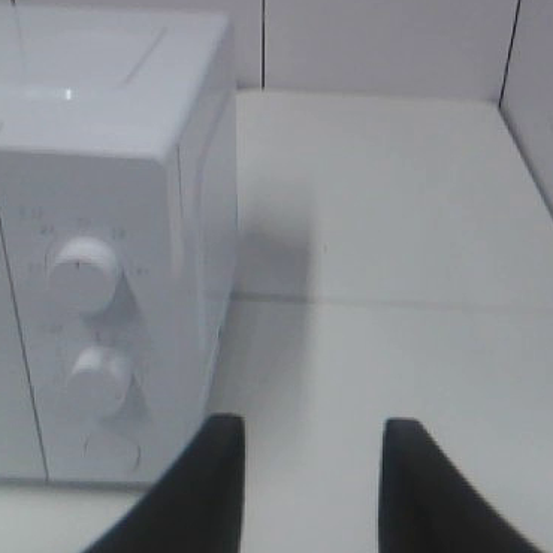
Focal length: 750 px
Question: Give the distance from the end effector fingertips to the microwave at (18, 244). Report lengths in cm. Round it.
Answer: 27 cm

